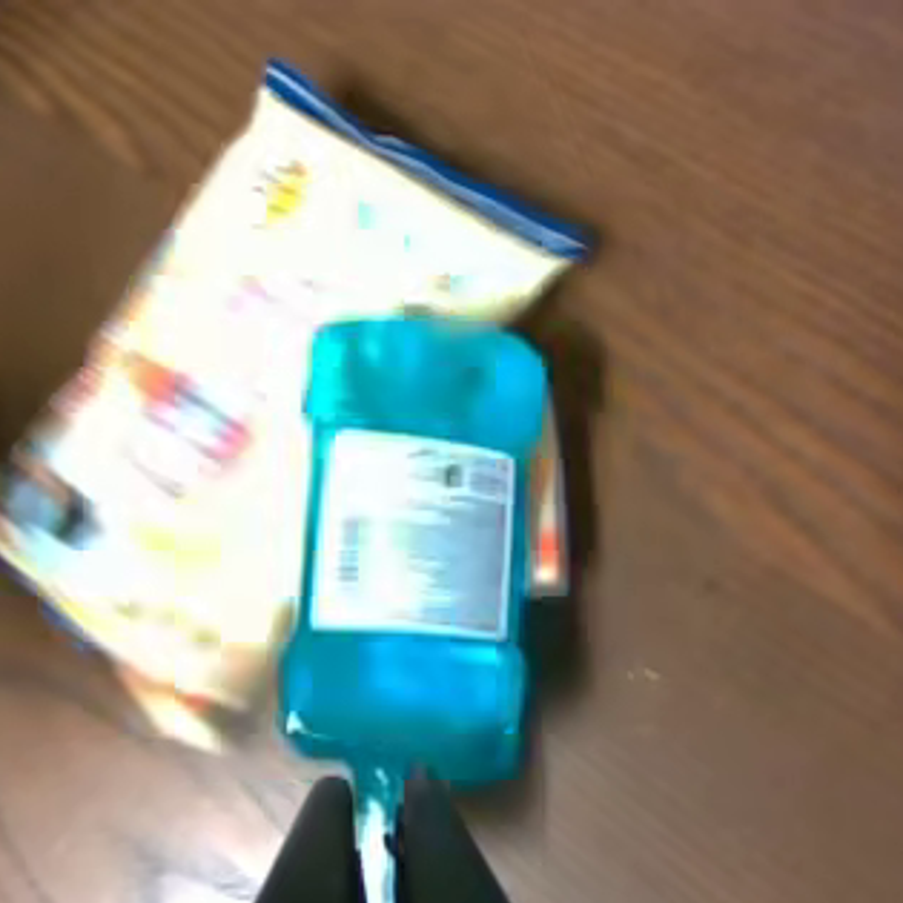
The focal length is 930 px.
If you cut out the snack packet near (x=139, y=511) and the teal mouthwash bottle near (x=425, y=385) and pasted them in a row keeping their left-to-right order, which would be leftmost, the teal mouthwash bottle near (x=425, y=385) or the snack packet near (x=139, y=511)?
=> The snack packet
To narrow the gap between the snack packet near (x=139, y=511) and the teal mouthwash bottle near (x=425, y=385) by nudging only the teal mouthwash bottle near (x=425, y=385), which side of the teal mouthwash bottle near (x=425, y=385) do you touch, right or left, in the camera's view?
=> Right
